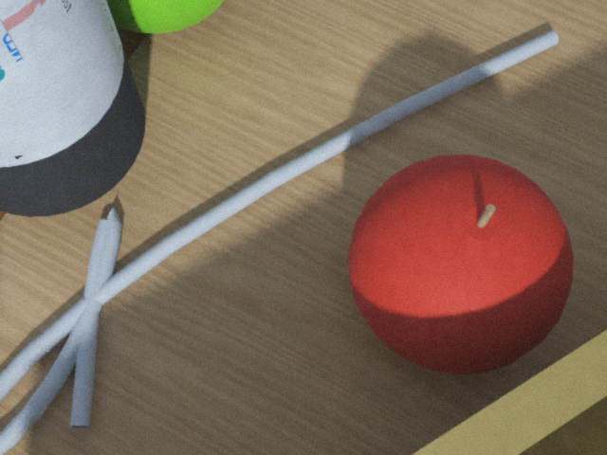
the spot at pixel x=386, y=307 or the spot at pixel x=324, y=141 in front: the spot at pixel x=386, y=307
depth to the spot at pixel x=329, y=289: 258 millimeters
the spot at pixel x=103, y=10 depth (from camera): 221 millimeters
